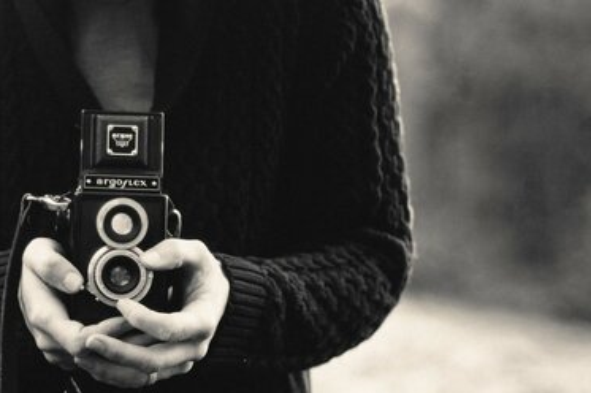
the twin lens reflex camera width (cm)	10
the twin lens reflex camera overall length (cm)	18
the camera lens ring at (100, 270) width (cm)	6
sensor-to-camera lens ring at (100, 270) distance (cm)	177
